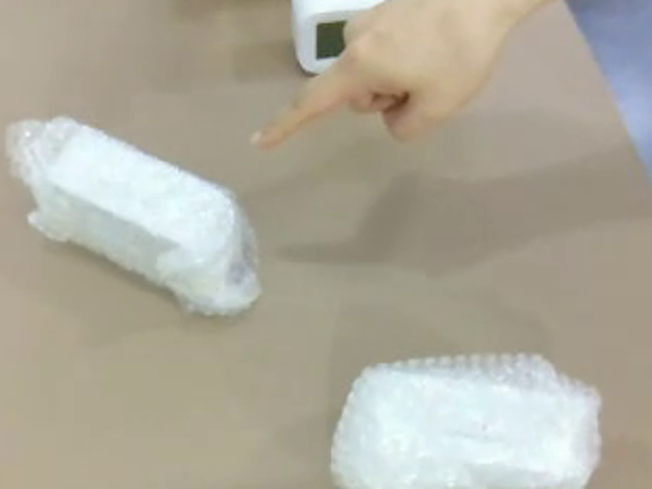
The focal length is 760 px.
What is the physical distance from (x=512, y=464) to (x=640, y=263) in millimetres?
240

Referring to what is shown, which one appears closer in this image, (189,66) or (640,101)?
(189,66)

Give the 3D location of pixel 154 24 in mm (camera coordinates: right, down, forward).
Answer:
(-156, -205, 677)

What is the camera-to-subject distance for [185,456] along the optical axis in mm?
470

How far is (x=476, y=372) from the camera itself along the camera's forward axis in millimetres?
426

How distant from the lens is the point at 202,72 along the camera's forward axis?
0.645m

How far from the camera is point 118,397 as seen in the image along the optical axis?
490 millimetres

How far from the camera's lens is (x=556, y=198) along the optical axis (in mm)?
584

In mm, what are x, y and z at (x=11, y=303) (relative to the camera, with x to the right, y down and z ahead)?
(-228, 40, 524)

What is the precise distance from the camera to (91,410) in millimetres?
484

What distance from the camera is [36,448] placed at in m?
0.468

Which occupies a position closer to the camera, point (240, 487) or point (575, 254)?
point (240, 487)

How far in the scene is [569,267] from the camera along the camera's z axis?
55.2cm

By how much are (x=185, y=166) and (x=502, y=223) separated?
0.812 ft

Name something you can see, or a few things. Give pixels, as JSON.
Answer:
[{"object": "unwrapped clock", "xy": [344, 7]}]

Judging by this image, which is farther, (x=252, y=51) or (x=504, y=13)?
(x=252, y=51)

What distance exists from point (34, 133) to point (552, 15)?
487 millimetres

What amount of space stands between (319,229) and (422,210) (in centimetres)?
7.9
